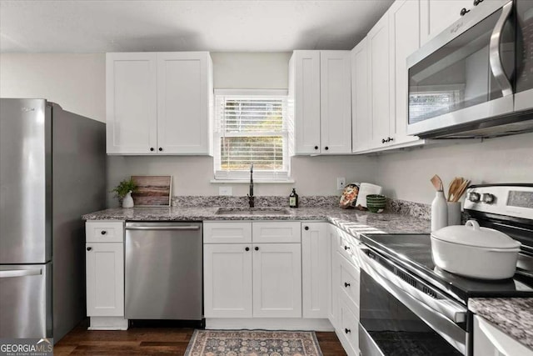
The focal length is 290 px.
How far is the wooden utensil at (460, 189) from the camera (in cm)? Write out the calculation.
Edges: (463, 177), (456, 202)
True span: about 13.6 cm
Span in the image = sqrt((463 - 456)^2 + (202 - 177)^2) = 26 px
Depth = focal length * true span / span in the image = 290 * 13.6 / 26 = 151.7 cm
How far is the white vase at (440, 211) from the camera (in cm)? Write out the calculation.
Edges: (439, 190), (439, 229)
True span: about 19.2 cm
Span in the image = 229 - 190 = 39 px
Depth = focal length * true span / span in the image = 290 * 19.2 / 39 = 142.8 cm
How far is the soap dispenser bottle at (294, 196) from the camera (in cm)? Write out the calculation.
Edges: (293, 188), (293, 207)
True span: about 19.0 cm
Span in the image = 207 - 188 = 19 px
Depth = focal length * true span / span in the image = 290 * 19.0 / 19 = 290.0 cm
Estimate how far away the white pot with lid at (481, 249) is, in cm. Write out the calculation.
Edges: (430, 238), (518, 257)
True span: about 26.8 cm
Span in the image = sqrt((518 - 430)^2 + (257 - 238)^2) = 90 px
Depth = focal length * true span / span in the image = 290 * 26.8 / 90 = 86.4 cm
